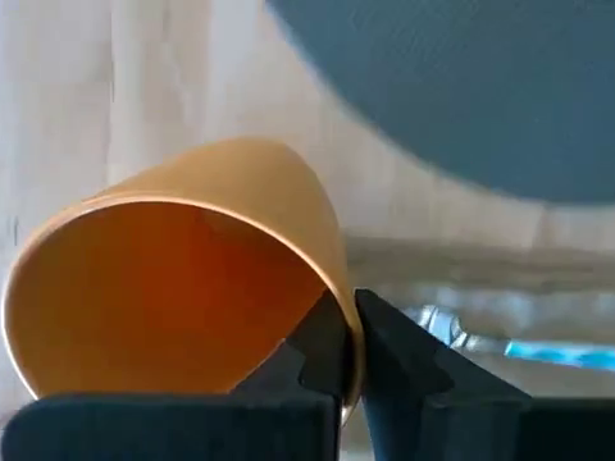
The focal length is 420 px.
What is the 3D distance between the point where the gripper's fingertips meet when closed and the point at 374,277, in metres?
0.108

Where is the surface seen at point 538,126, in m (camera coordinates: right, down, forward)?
(0.115, -0.052, 0.205)

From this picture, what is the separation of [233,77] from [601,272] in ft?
0.719

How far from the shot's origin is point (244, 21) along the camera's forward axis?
191 mm

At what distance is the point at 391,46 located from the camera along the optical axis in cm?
19.4

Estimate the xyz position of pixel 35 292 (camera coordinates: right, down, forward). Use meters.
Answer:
(-0.064, 0.015, 0.097)

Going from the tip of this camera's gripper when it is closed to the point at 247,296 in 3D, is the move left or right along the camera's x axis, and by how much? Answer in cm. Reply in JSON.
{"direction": "left", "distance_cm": 3.3}

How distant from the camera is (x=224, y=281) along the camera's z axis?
15.9 cm

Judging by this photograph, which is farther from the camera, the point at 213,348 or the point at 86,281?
the point at 213,348

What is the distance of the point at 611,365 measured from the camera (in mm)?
230

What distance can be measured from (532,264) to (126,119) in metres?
0.221

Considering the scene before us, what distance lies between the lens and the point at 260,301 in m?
0.154

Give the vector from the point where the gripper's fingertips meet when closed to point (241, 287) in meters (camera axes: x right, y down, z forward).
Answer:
(-0.036, 0.002, 0.050)

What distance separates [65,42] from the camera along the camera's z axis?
190 mm

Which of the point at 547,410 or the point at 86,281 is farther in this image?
the point at 86,281

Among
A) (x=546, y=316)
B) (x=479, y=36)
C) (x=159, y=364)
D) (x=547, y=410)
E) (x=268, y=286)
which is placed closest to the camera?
(x=547, y=410)

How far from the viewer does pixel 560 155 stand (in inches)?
8.21

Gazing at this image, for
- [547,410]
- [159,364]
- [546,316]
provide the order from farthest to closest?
1. [546,316]
2. [159,364]
3. [547,410]

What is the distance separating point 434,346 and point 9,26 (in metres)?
0.225

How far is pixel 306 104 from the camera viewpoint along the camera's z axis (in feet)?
0.660

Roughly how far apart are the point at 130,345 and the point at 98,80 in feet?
0.446

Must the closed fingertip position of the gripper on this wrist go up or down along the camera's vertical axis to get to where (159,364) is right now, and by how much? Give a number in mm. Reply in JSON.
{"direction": "down", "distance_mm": 20}

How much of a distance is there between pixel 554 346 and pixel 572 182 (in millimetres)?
90

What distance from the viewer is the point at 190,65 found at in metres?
0.195

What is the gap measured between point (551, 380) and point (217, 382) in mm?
210

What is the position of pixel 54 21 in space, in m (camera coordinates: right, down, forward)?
(-0.115, -0.095, 0.188)

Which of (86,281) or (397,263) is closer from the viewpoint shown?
(86,281)
